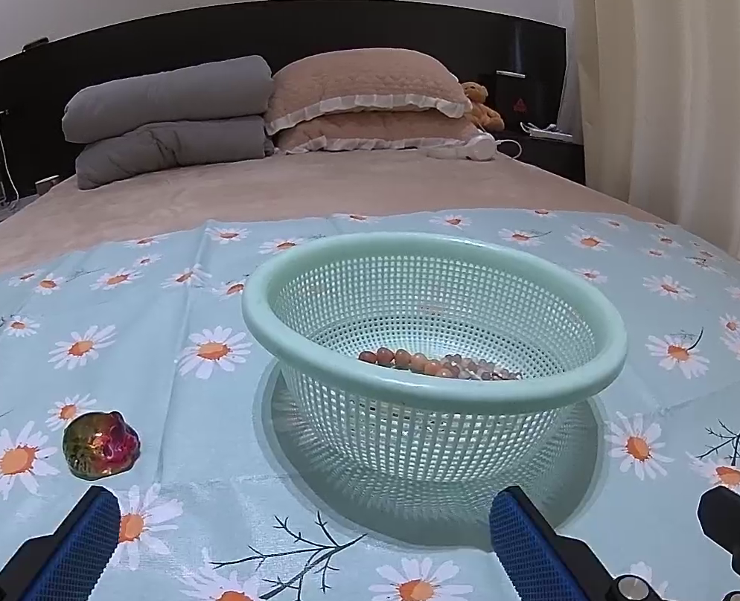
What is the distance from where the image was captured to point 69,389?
0.27 metres

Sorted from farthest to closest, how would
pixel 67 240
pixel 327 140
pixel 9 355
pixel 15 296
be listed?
pixel 327 140 → pixel 67 240 → pixel 15 296 → pixel 9 355

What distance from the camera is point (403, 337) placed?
34.1 centimetres

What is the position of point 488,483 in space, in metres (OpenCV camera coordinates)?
(0.064, 0.093, 0.220)

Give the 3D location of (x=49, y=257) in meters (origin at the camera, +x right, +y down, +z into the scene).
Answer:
(-0.473, -0.080, 0.566)

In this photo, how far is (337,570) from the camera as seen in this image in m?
0.17

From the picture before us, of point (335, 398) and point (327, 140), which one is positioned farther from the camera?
point (327, 140)

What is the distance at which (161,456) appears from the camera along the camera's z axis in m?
0.22

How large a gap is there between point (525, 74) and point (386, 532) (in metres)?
2.08

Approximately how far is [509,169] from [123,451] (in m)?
1.09

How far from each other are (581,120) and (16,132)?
2254 millimetres

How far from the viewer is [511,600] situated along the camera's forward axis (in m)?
0.16

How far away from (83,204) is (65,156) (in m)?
0.79

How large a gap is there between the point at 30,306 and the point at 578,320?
1.665 ft

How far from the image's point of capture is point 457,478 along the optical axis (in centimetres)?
19.9

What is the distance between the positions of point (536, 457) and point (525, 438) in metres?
0.06

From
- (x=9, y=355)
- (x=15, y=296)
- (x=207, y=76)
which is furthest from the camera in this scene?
(x=207, y=76)

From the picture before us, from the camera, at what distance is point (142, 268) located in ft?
1.56

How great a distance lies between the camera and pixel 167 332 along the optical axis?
1.097 feet

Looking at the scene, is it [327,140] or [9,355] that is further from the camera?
[327,140]

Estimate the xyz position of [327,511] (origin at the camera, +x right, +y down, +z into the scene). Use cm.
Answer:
(-1.9, 10.0, 20.1)

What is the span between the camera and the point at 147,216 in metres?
0.72

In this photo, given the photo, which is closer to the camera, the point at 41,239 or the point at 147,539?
the point at 147,539
